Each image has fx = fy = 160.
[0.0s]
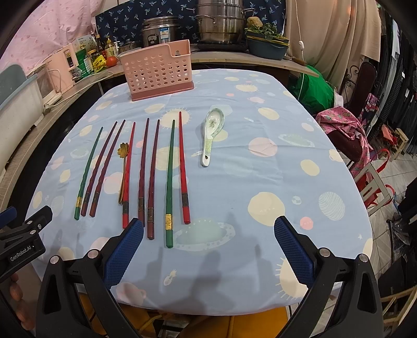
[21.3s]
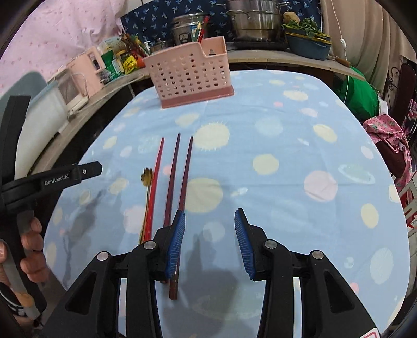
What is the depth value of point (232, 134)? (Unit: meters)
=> 0.249
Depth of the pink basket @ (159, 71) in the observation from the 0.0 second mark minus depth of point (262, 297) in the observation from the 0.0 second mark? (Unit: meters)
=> 0.213
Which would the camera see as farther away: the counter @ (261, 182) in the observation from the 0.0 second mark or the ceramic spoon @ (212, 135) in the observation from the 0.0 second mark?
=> ceramic spoon
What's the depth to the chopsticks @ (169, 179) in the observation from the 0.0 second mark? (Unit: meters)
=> 0.214
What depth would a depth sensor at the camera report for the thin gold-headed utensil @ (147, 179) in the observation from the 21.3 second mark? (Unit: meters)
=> 0.222
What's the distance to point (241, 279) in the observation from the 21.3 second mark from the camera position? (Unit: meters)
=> 0.126
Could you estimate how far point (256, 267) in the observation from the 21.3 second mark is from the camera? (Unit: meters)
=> 0.065
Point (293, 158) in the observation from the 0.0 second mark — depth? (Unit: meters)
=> 0.230
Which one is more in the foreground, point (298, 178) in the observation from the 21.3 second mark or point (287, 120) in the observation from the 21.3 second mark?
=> point (298, 178) in the observation from the 21.3 second mark
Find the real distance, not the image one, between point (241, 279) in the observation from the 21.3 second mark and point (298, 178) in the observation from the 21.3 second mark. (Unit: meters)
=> 0.132
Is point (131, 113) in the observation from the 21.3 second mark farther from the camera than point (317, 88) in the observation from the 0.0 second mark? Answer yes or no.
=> no
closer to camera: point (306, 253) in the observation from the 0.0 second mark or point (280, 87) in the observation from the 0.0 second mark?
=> point (306, 253) in the observation from the 0.0 second mark
